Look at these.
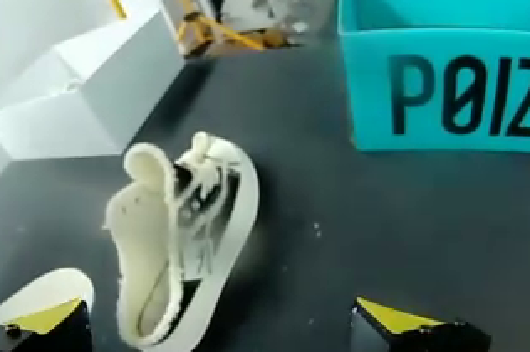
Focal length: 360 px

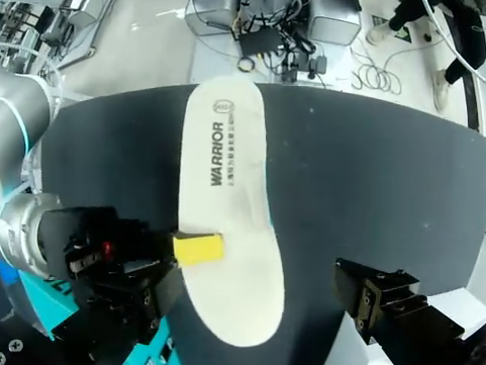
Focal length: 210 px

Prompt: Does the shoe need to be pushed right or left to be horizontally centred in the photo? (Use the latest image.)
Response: Left

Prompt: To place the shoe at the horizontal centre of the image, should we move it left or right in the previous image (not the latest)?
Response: Right

